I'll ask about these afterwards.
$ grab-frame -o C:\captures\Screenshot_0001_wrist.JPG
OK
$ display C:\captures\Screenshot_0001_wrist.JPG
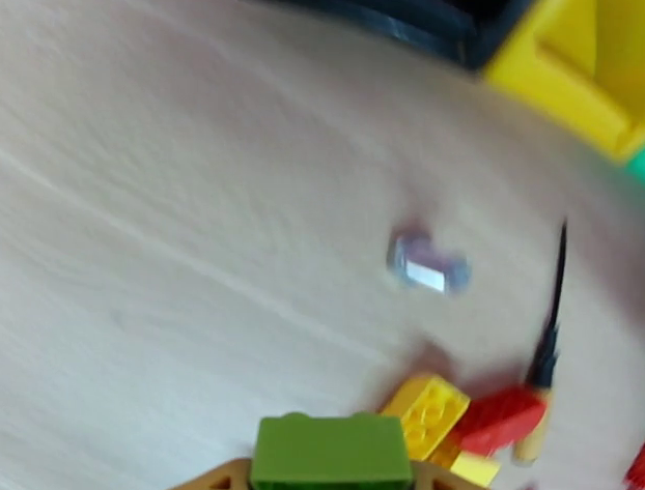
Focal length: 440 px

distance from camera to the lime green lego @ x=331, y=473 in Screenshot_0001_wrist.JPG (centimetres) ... 7.5
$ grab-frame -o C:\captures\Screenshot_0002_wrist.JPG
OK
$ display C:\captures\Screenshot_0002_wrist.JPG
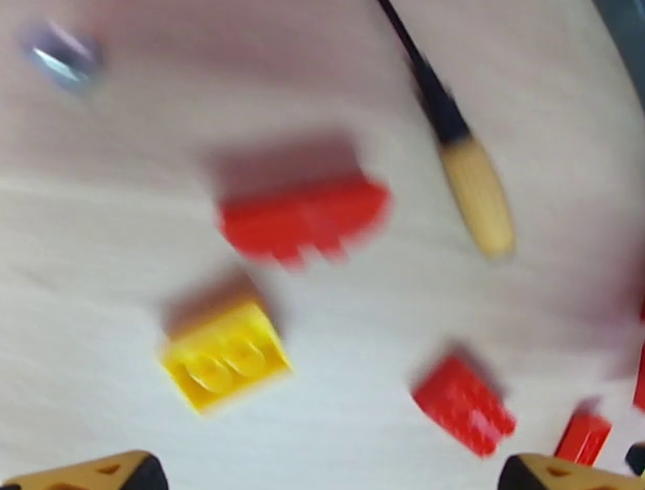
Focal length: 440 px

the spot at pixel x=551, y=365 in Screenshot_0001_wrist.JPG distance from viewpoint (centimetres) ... 24.4
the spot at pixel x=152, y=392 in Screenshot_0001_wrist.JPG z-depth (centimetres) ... 19.7
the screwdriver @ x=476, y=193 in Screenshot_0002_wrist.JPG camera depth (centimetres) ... 18.1
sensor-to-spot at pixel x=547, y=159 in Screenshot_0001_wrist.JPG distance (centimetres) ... 23.8
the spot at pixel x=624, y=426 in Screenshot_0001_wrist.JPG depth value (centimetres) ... 30.4
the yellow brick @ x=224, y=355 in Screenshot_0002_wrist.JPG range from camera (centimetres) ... 16.9
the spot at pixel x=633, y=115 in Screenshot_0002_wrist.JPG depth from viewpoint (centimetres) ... 21.9
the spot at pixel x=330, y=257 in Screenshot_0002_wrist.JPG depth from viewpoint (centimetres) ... 19.1
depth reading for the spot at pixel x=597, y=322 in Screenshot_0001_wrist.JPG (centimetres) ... 26.8
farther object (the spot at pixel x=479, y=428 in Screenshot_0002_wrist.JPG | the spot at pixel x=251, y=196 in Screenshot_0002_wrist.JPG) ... spot at pixel x=479, y=428 in Screenshot_0002_wrist.JPG
